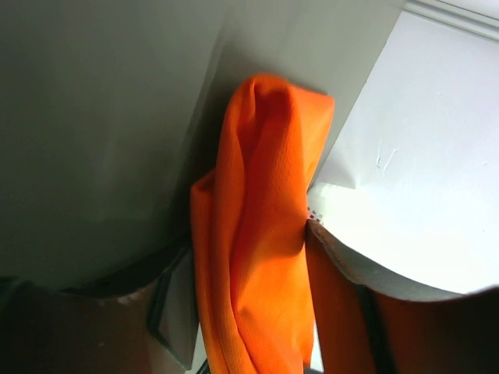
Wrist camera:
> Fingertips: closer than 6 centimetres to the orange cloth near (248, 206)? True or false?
true
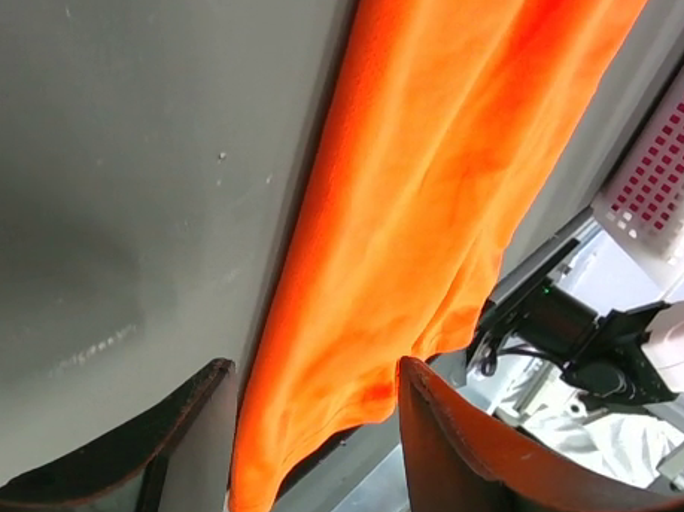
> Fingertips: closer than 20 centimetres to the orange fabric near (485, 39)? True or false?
true
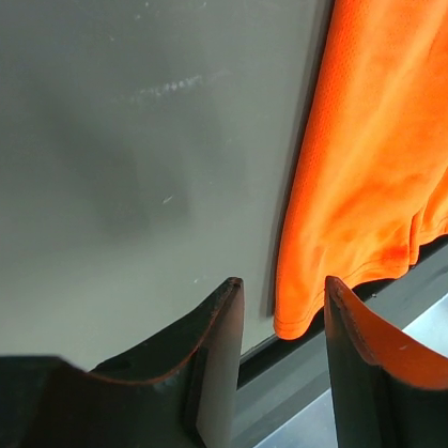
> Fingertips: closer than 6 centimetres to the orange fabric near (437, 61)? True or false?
false
